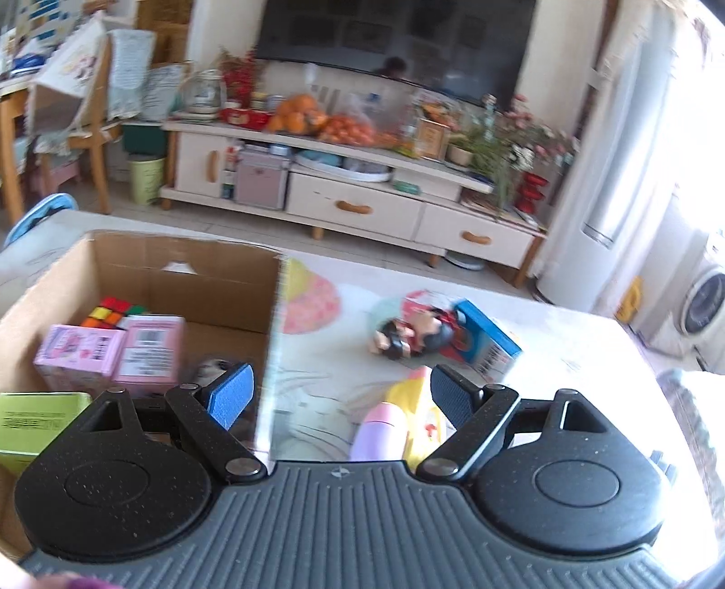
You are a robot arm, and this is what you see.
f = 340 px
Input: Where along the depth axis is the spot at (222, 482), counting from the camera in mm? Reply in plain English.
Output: It's 61 millimetres away.
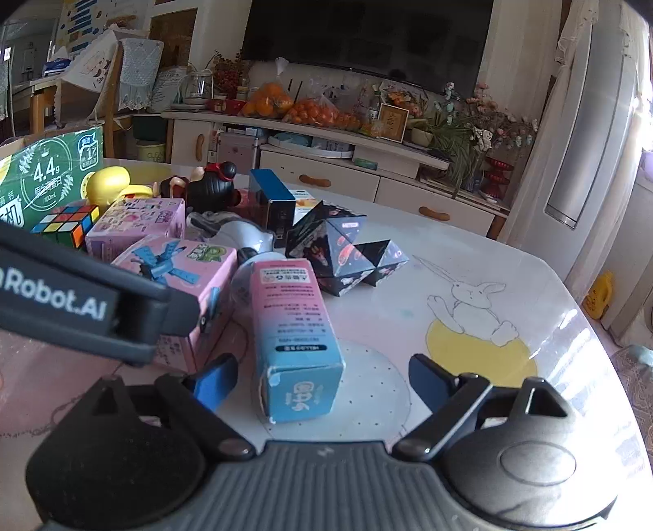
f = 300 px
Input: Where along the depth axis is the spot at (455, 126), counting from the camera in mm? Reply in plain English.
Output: It's 1089 millimetres away.
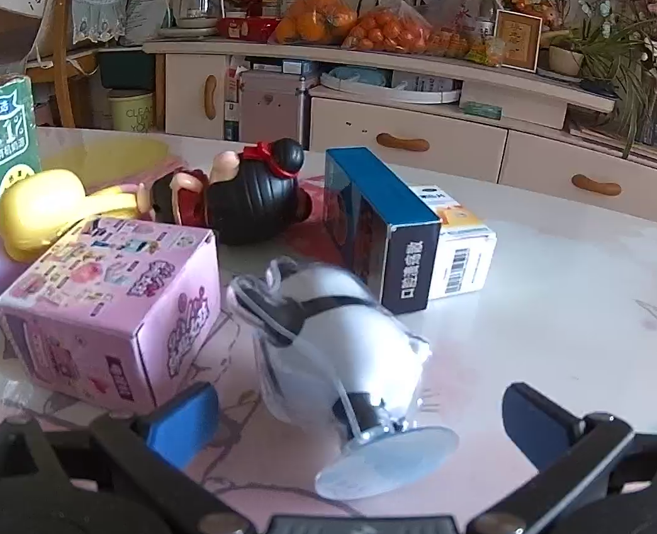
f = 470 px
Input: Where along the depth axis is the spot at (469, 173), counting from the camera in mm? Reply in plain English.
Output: It's 1110 millimetres away.
